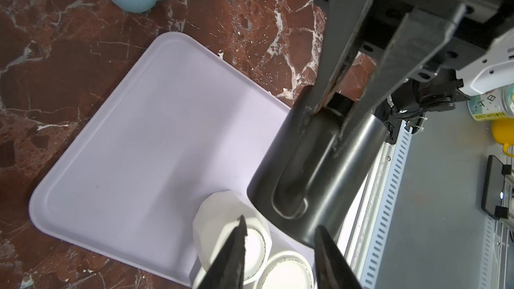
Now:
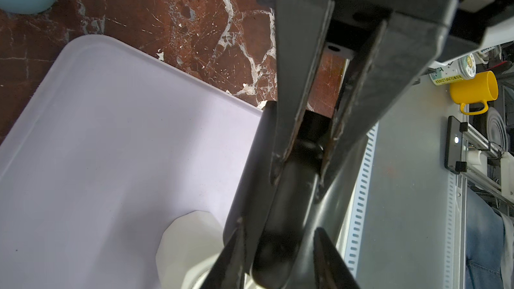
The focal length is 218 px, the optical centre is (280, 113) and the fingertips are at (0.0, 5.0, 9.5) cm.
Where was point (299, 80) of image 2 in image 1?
[337, 49]
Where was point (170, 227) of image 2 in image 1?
[207, 199]
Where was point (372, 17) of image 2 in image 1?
[400, 13]
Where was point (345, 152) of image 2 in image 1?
[365, 114]
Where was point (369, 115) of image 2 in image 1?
[387, 84]
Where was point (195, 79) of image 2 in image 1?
[245, 77]
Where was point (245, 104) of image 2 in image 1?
[283, 105]
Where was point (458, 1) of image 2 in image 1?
[466, 8]
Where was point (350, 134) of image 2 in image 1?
[369, 97]
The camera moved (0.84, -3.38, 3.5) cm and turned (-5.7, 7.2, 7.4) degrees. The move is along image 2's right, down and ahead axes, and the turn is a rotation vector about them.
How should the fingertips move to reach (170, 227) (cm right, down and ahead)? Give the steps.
Match in image 1: (207, 199)
Lens distortion: small
Corrected for the turn = (207, 199) rotated by (5.7, -7.2, -7.4) degrees = (189, 189)
Shift in y = 189 - 227 = -38 px
Pixels from centre = 189 - 113 = 76 px
Depth = (focal length * move down - pixels from centre * move ahead) / shift = (218 * (-3.38) - 76 * 3.5) / (-38) = (-736.84 - 266) / (-38) = -1002.84 / (-38) = 26.4 cm
Right of the camera ~ -13.5 cm
Down from the camera ~ 12.9 cm
Offset = (right, down, depth) - fingertips = (-13.5, 12.9, 26.4) - (0.0, 5.0, 9.5) = (-13.5, 7.9, 16.9) cm
Would closing now pinch that exact spot? no
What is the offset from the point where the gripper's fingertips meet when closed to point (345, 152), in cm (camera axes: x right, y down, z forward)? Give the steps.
Match in image 1: (365, 114)
Lens distortion: small
Corrected for the turn = (365, 114) rotated by (5.7, -7.2, -7.4) degrees = (333, 84)
Shift in y = 84 - 152 = -68 px
Pixels from centre = 84 - 113 = -29 px
Depth = (focal length * move down - pixels from centre * move ahead) / shift = (218 * (-3.38) - (-29) * 3.5) / (-68) = (-736.84 - (-101.5)) / (-68) = -635.34 / (-68) = 9.3 cm
Right of the camera = (x - centre x) * depth / focal length = (345 - 280) * 9.3 / 218 = 2.8 cm
Down from the camera = (y - centre y) * depth / focal length = (152 - 113) * 9.3 / 218 = 1.7 cm
Offset = (right, down, depth) - fingertips = (2.8, 1.7, 9.3) - (0.0, 5.0, 9.5) = (2.8, -3.3, -0.2) cm
Would closing now pinch that exact spot? no
